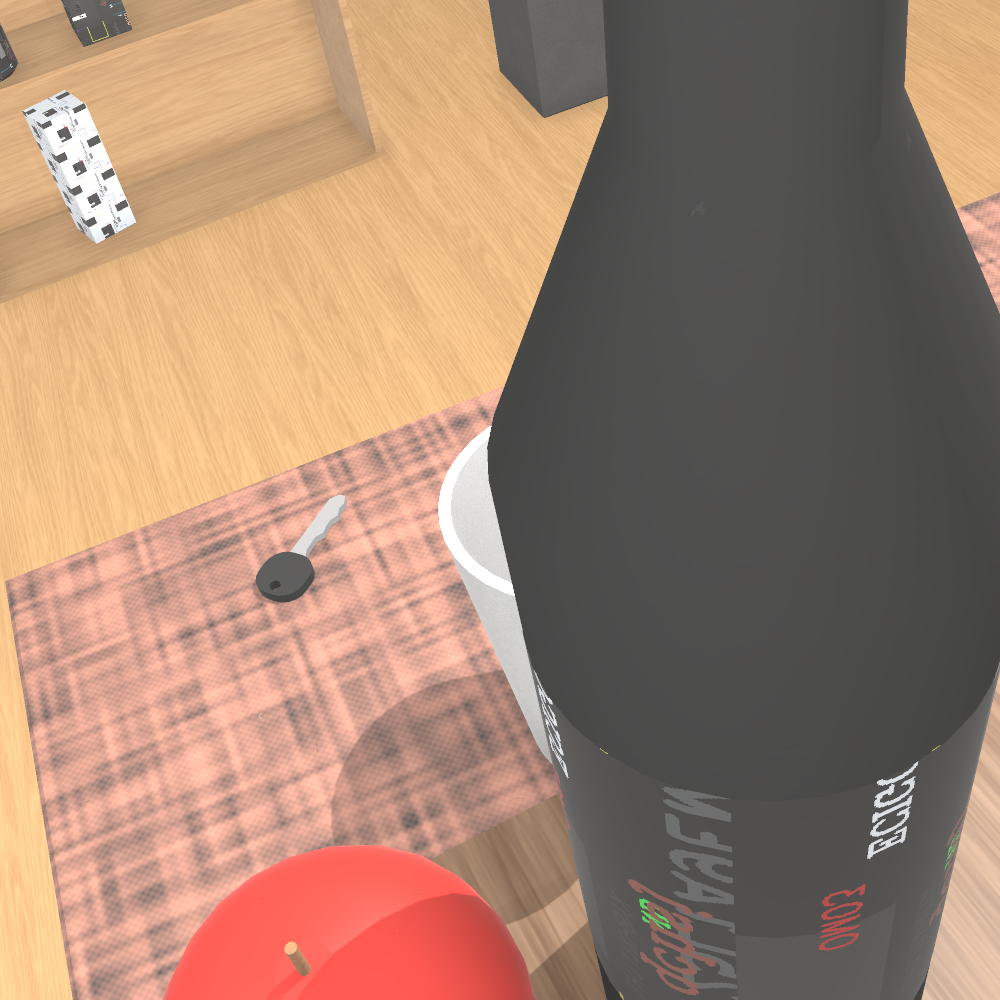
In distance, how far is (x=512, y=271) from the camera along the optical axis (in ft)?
5.491

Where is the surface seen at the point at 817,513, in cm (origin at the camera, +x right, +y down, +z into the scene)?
(3.6, 0.2, 14.3)

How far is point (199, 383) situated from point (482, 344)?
0.368 meters

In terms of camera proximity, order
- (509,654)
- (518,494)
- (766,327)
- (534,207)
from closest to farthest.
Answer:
1. (766,327)
2. (518,494)
3. (509,654)
4. (534,207)

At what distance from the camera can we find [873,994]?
0.775 feet

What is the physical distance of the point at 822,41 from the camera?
0.119 meters

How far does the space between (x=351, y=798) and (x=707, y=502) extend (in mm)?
242

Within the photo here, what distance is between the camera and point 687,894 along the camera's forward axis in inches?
8.06

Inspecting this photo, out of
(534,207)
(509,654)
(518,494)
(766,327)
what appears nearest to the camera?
(766,327)

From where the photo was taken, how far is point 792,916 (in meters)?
0.203

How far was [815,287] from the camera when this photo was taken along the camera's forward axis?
0.133 meters

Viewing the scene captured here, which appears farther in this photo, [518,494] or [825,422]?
[518,494]

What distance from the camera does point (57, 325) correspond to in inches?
68.77

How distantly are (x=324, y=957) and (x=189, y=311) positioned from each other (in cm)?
156.4

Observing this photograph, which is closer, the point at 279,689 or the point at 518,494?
the point at 518,494

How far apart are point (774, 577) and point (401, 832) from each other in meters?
0.229

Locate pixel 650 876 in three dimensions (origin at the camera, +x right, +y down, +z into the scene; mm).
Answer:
(25, 62, 207)

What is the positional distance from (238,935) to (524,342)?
153mm

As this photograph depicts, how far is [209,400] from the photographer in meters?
1.586

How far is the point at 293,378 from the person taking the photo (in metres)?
1.590

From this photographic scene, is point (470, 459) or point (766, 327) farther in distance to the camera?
point (470, 459)

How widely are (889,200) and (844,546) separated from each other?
3.9 cm

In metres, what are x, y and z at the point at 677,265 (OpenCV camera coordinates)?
(0.019, -0.025, 0.135)
